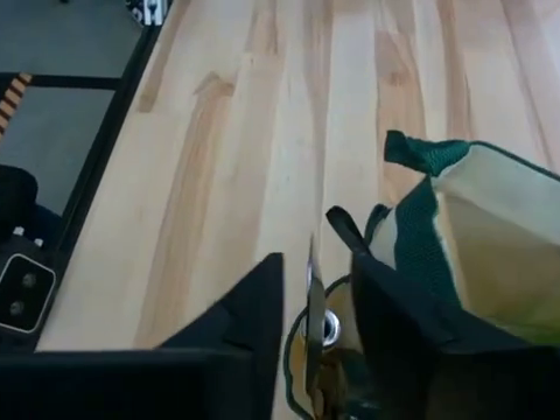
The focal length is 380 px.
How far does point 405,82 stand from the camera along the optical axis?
0.357 meters

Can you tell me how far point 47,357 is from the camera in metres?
0.036

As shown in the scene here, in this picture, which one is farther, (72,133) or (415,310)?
(72,133)

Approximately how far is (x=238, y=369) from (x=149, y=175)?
0.299 metres

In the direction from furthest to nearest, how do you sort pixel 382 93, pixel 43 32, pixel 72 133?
pixel 43 32 → pixel 72 133 → pixel 382 93

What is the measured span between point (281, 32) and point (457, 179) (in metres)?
0.318

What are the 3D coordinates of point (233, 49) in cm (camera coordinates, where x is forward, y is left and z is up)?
(39.1, 4.7, 16.5)

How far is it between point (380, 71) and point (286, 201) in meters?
0.170

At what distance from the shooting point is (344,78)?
1.190 feet

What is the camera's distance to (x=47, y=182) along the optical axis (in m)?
1.351

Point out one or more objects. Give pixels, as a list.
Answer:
- thin metal blade (314, 280)

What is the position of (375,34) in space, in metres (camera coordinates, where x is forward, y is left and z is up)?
(0.391, -0.099, 0.183)

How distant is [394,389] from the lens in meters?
0.076

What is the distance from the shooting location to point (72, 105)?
152.6 centimetres

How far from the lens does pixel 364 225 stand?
28.7 centimetres

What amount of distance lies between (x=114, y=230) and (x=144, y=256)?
1.37 inches

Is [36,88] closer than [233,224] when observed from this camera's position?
No

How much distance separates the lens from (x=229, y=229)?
29.4 cm
